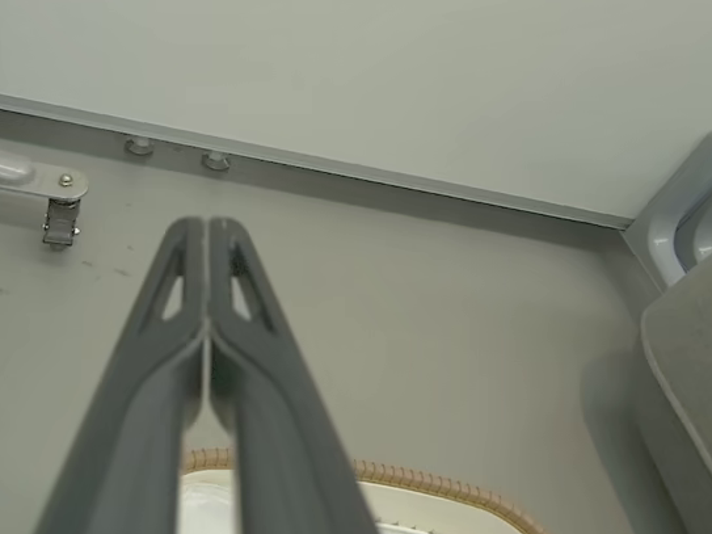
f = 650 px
1. Find the distance between the point at (4, 248) and the camera.
A) 60.5 centimeters
B) 99.4 centimeters
A
2. what is the distance from camera to the point at (397, 19) minus the distance to the point at (413, 530)
A) 10.9 centimeters
B) 3.4 centimeters
C) 6.1 centimeters
D) 19.5 centimeters
D
3. depth check: the point at (555, 274) beyond the point at (710, 16)?
A) Yes
B) No
A
4. Based on this photo, what's the distance between the point at (241, 122) and the point at (522, 42)?
A) 5.2 centimeters
B) 31.0 centimeters
C) 9.4 centimeters
D) 17.0 centimeters
B
5. Is the point at (522, 42) less than 100 centimeters out from the lens?
A) No
B) Yes
B
6. how far is the point at (555, 274) from the point at (4, 248) in real life
A) 102.6 centimeters
B) 69.6 centimeters
C) 47.2 centimeters
B
7. Quick one: depth of the point at (241, 122)?
A) 22.7 centimeters
B) 33.4 centimeters
C) 49.2 centimeters
D) 72.4 centimeters
D
